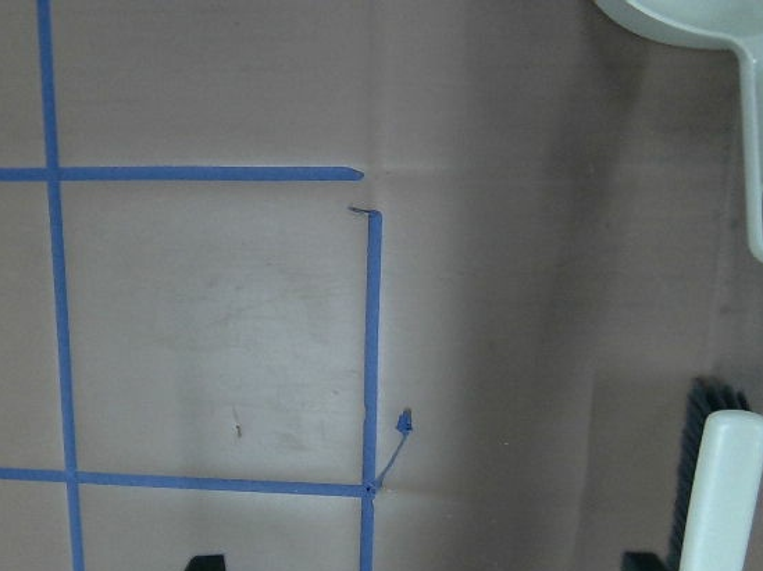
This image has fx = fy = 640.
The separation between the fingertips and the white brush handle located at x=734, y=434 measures 31.8 cm.
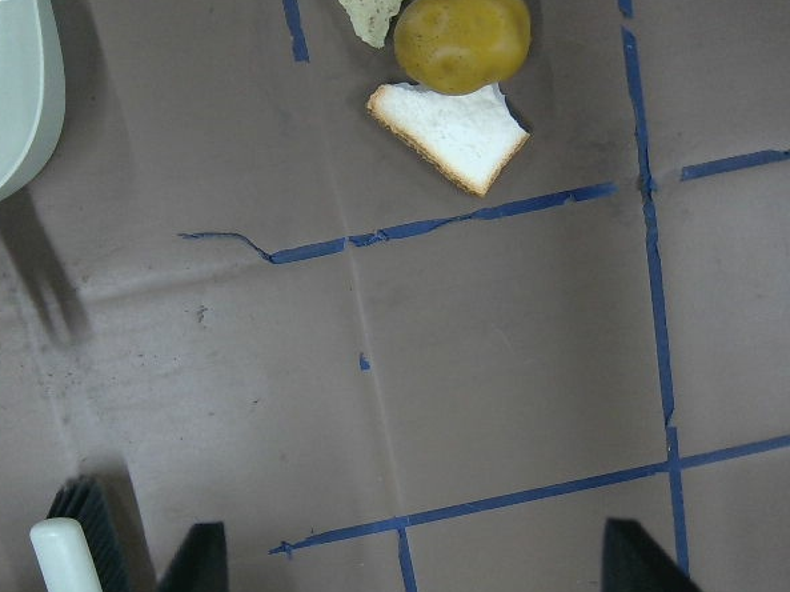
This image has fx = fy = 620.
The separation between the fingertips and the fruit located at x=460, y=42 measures 33.4 cm.
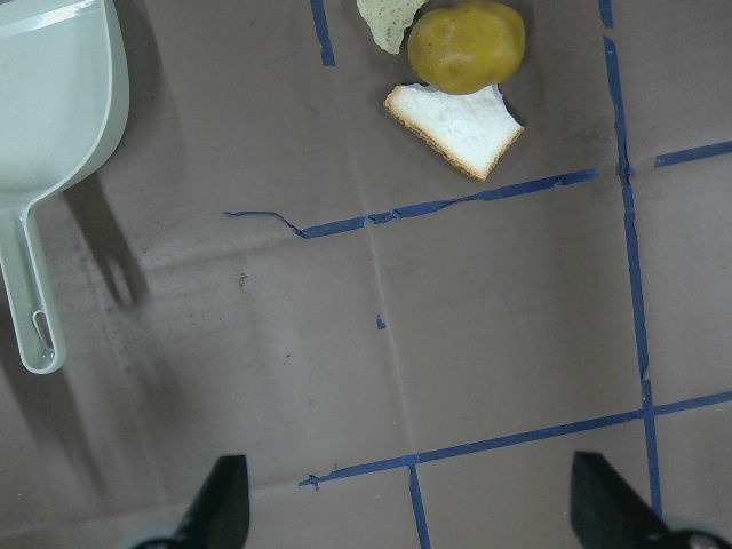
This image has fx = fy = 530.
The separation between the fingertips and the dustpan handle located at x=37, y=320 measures 37.6 cm.
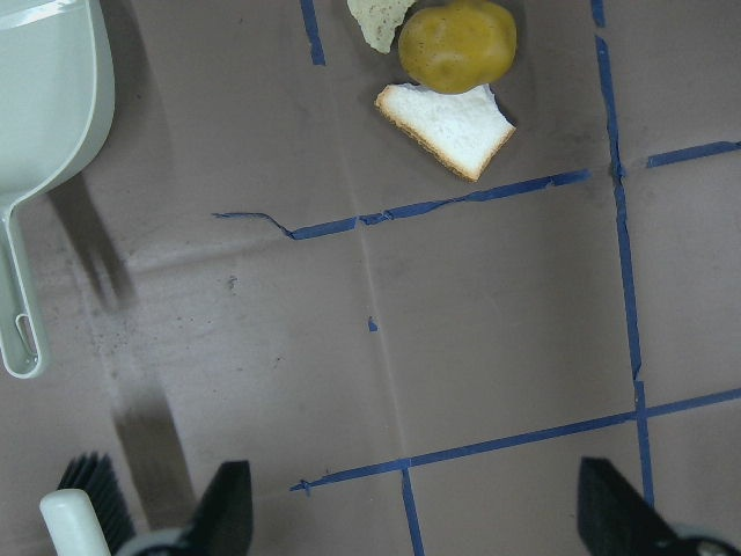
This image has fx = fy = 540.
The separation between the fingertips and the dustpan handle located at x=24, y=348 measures 37.4 cm.
